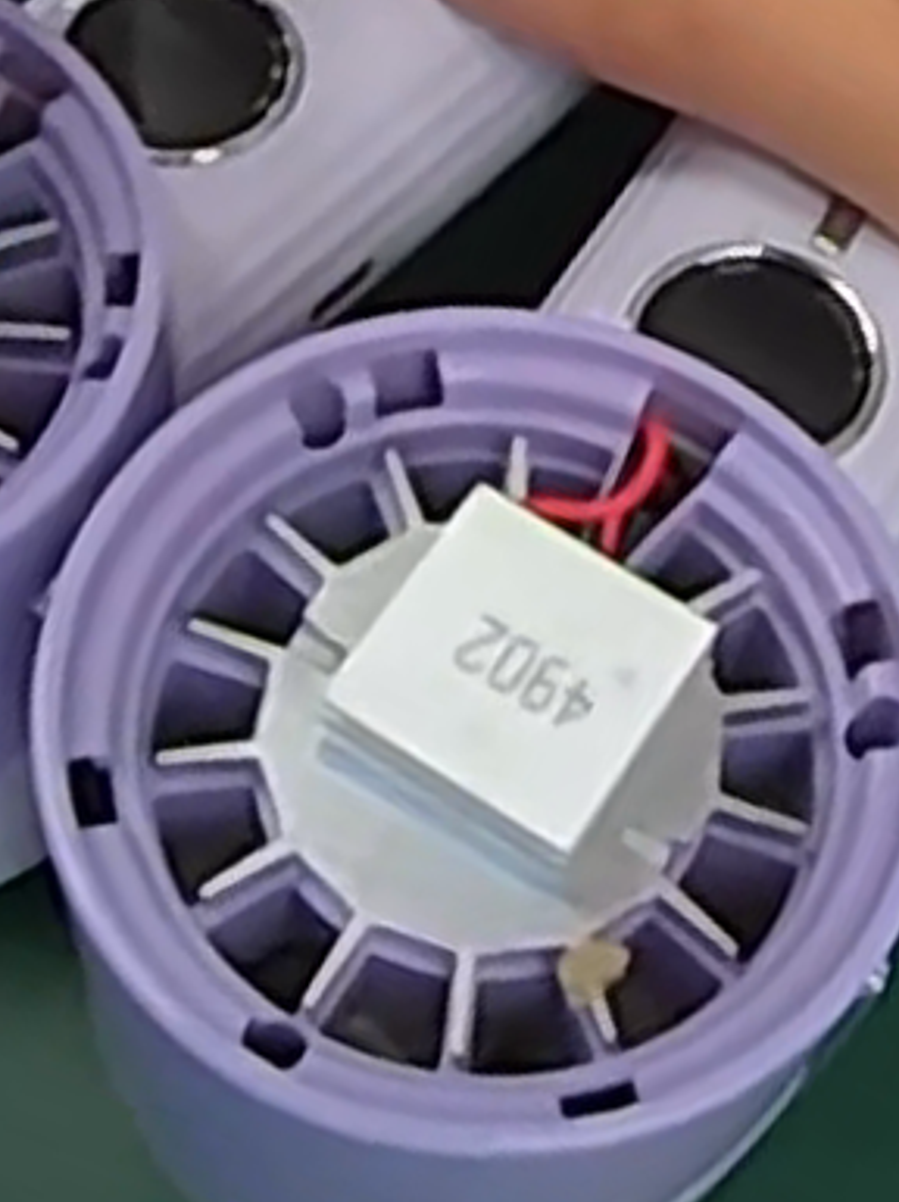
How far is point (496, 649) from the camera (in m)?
0.153
